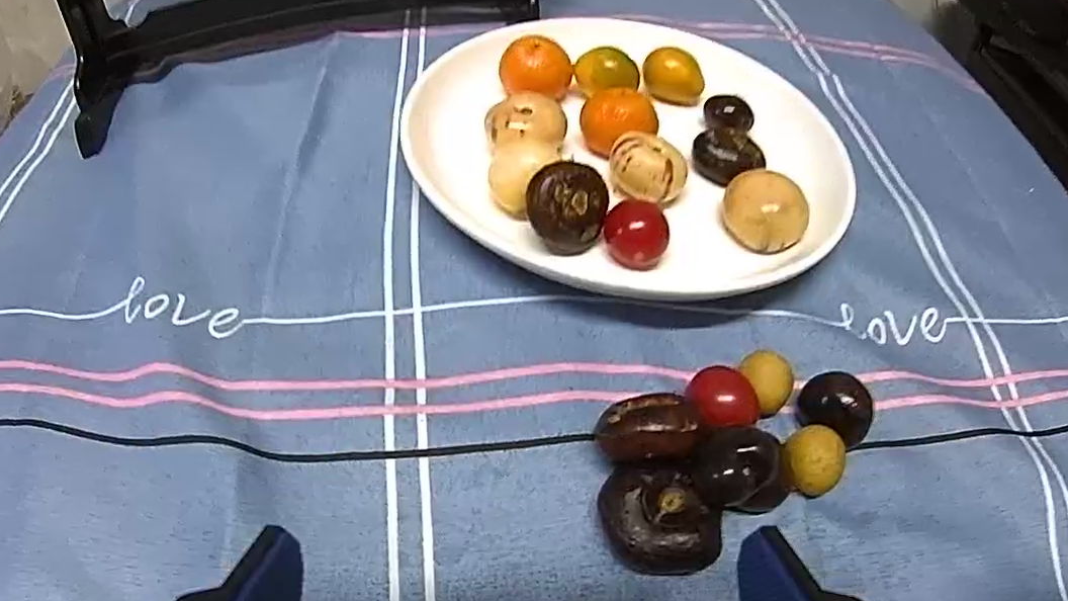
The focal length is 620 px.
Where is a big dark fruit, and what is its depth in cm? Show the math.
Position in the image: (655, 425)
Endpoints: (593, 430), (700, 424)
Apparent size = √((700 - 593)² + (430 - 424)²) = 107 px
True size ≈ 4.0 cm
Depth = focal length × true size / apparent size = 620 × 4.0 / 107 = 23.2 cm
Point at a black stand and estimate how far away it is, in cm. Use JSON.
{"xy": [115, 55], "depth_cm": 37.4}
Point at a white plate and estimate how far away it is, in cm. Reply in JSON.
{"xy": [442, 123], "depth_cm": 33.9}
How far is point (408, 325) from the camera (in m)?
0.281
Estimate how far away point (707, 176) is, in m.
0.331
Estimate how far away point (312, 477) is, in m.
0.239
